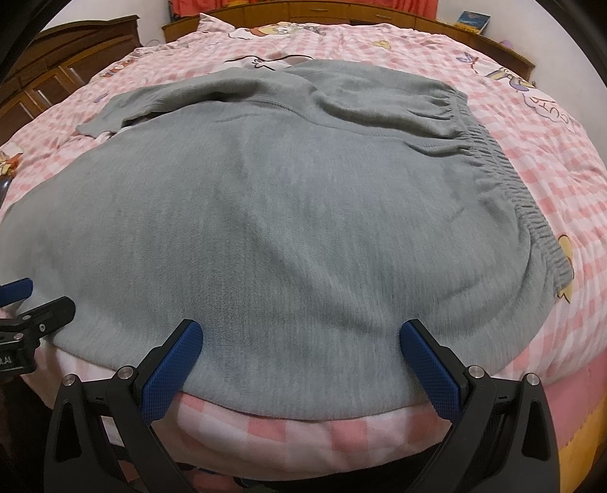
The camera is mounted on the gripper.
Operator: Camera-to-point (224, 147) range?
a) 12.9 cm
b) 7.2 cm
Robot: a
Operator: Guess how far point (304, 106) is from the lens.
a) 17.3 cm
b) 27.2 cm
c) 67.1 cm
d) 42.7 cm
Robot: a
Operator: Distance from camera to point (344, 175) minus distance to point (238, 270): what is it?
a) 3.4 cm
b) 6.8 cm
Robot: a
Operator: Tell me which of point (137, 197) and point (216, 353) sits nearer to the lens.
a) point (137, 197)
b) point (216, 353)
Robot: b
Operator: From this vantage point, how far off is point (133, 106)?
a) 7.6 cm
b) 57.8 cm
c) 15.0 cm
d) 29.4 cm
Robot: d
